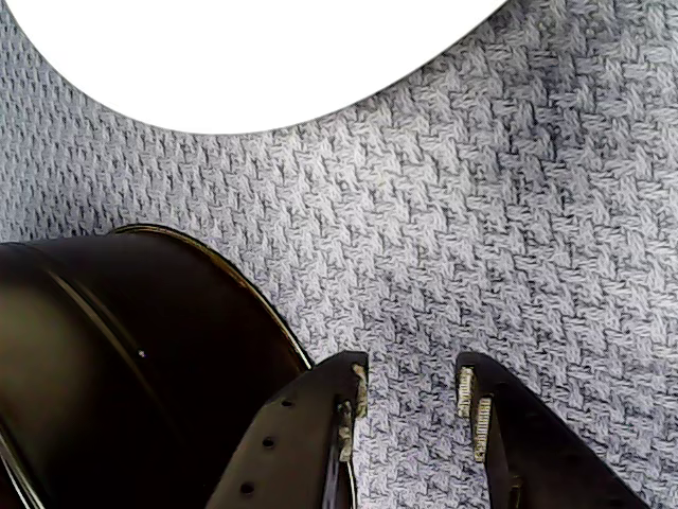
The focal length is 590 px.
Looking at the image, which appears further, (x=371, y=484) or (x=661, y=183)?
(x=371, y=484)

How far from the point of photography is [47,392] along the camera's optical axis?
0.115m

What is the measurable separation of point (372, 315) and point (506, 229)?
52mm

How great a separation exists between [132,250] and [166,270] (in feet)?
0.048

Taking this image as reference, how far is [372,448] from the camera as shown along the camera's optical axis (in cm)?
19.0

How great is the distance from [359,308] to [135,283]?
68 mm

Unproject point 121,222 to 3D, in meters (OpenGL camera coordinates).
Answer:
(-0.108, 0.012, -0.220)

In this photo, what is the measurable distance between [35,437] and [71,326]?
3.4 centimetres

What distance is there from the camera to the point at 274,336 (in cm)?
18.5

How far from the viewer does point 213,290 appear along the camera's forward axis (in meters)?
0.179

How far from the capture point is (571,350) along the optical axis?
0.141 meters

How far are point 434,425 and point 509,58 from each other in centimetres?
11.0

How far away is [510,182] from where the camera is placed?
0.138m

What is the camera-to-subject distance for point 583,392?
5.59 inches

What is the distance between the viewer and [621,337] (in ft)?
0.432

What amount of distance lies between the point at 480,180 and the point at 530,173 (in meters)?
0.014

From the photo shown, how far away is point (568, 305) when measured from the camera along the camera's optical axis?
0.138 m

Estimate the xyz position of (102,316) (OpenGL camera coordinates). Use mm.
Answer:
(-74, -17, -138)

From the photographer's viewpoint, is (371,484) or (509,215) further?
(371,484)

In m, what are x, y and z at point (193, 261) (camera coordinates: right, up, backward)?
(-0.063, -0.003, -0.186)
